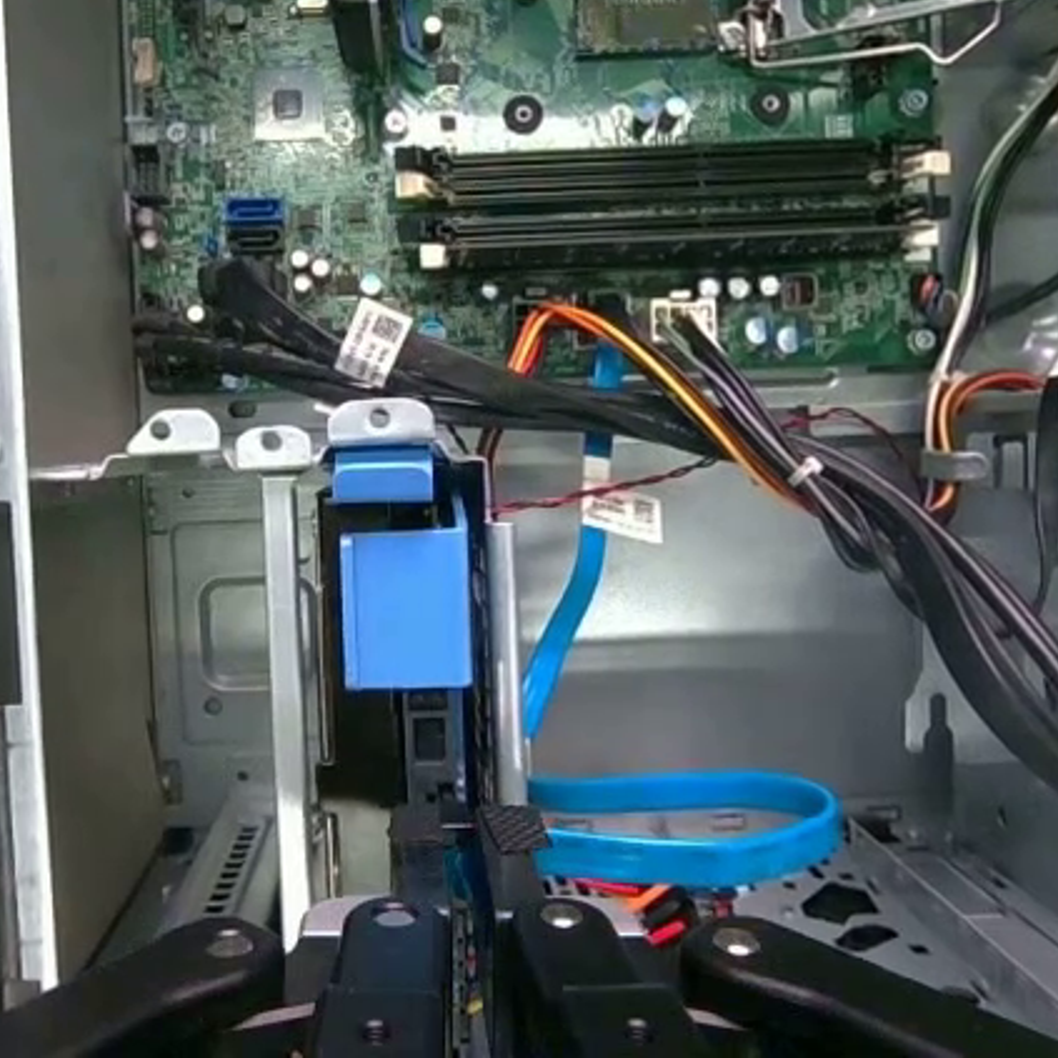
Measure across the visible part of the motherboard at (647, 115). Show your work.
Actual size ≈ 24.5 cm
Edges: (128, 115), (934, 115)
Apparent size = 934 - 128 = 806 px
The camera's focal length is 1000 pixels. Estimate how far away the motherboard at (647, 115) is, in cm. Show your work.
Depth = focal length * actual size / apparent size = 1000 * 24.5 / 806 = 30.4 cm
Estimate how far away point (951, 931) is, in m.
0.249
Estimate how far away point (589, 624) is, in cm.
32.3
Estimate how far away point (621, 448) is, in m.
0.281
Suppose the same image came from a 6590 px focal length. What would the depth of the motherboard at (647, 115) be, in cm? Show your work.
Depth = focal length * actual size / apparent size = 6590 * 24.5 / 806 = 200.3 cm
